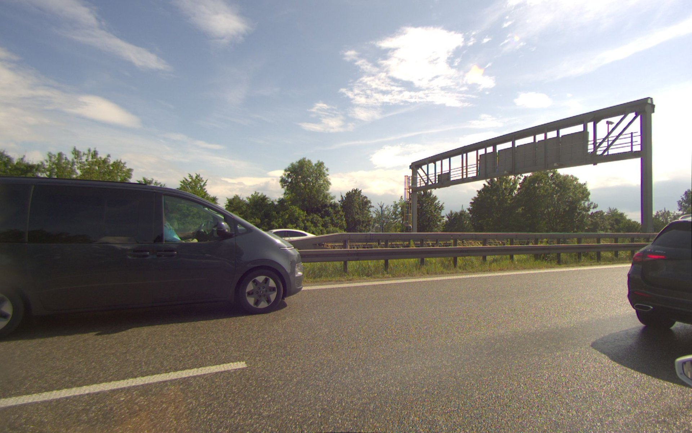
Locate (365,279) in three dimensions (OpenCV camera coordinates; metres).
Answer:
(0.41, 1.42, 8.75)

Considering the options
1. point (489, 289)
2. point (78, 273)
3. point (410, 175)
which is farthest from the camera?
point (410, 175)

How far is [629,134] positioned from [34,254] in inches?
1001

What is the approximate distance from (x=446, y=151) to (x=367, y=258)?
23.6 meters

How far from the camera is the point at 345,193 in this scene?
167 ft

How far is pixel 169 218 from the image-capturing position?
5.07 metres

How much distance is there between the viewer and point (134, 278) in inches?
192

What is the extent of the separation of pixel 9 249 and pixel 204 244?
2187 mm

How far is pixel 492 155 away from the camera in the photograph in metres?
28.3

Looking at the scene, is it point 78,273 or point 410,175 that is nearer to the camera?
point 78,273

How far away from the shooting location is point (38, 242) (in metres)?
4.40

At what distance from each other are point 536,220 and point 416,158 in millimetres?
24594

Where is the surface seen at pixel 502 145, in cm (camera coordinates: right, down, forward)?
(1197, -547, 2755)

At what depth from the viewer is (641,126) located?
61.5 ft

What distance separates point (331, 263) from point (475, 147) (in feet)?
77.8

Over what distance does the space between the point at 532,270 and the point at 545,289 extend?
2964 mm

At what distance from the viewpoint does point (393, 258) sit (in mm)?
11007

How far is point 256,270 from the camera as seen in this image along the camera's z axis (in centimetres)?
564

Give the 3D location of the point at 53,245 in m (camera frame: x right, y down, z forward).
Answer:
(-3.76, 0.32, 4.52)

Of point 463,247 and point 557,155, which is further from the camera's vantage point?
point 557,155

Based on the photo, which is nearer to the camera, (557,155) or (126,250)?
(126,250)

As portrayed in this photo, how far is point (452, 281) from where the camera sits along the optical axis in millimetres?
8719

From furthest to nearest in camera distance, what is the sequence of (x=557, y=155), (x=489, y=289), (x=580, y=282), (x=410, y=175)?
(x=410, y=175) → (x=557, y=155) → (x=580, y=282) → (x=489, y=289)
